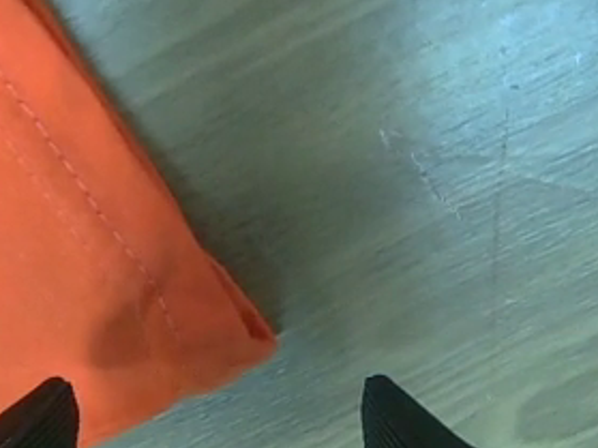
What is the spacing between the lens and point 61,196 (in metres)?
0.146

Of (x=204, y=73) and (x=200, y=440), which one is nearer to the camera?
(x=204, y=73)

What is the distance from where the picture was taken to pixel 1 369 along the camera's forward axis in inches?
6.30

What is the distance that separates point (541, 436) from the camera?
0.561ft

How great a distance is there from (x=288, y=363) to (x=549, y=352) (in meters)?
0.050

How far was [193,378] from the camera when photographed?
0.531ft

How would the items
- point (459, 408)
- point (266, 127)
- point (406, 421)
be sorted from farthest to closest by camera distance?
point (459, 408) → point (266, 127) → point (406, 421)

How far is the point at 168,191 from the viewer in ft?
0.481

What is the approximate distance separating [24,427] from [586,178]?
10.0 centimetres

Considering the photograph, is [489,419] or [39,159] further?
[489,419]

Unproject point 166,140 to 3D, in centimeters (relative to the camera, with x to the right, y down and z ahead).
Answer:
(-2.3, -1.4, 14.3)

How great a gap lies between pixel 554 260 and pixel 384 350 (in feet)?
0.114

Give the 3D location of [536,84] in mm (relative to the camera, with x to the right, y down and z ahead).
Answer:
(38, -22, 142)

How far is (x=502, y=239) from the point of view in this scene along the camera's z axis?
0.153 meters

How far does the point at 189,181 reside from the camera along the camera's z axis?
0.480 feet

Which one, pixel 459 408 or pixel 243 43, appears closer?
pixel 243 43

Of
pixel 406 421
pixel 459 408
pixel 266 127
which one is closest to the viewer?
pixel 406 421

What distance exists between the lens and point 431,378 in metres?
0.164

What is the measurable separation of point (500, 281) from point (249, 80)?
58mm

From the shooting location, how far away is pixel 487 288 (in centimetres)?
15.7

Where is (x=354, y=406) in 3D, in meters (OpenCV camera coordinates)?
(0.011, 0.036, 0.167)

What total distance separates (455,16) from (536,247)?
44 millimetres
